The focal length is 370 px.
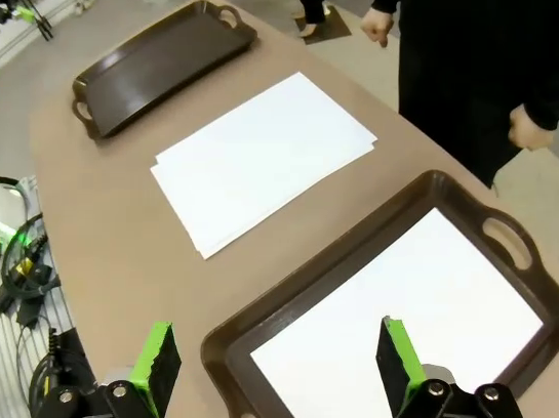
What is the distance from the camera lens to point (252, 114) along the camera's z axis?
612mm

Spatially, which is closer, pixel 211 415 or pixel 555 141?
pixel 211 415

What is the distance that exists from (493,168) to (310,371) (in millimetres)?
705

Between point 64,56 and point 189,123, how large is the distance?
3052 mm

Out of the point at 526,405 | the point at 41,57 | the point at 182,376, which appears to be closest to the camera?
the point at 526,405

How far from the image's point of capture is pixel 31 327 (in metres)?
0.655

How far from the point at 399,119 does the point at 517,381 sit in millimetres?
412

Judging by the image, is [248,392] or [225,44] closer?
[248,392]

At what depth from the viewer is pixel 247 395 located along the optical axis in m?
0.392

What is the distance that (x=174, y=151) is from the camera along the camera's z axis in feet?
1.992

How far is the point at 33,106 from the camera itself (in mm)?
2490

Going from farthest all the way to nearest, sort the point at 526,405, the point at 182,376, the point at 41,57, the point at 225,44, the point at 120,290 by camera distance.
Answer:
the point at 41,57, the point at 225,44, the point at 120,290, the point at 182,376, the point at 526,405

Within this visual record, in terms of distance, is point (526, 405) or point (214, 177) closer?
point (526, 405)

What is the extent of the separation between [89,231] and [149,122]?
23.4 centimetres

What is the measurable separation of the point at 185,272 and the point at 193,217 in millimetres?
84

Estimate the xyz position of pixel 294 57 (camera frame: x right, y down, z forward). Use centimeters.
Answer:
(3.0, -29.0, 67.0)

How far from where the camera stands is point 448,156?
501 millimetres

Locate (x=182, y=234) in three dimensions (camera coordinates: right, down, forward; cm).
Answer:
(-14.1, 3.6, 52.4)

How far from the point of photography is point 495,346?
35.9 centimetres

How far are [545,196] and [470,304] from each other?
1346 mm

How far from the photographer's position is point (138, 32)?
80.4cm

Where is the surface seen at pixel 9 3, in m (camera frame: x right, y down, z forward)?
(-0.460, -0.357, 0.439)

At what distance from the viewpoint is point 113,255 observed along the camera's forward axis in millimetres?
532
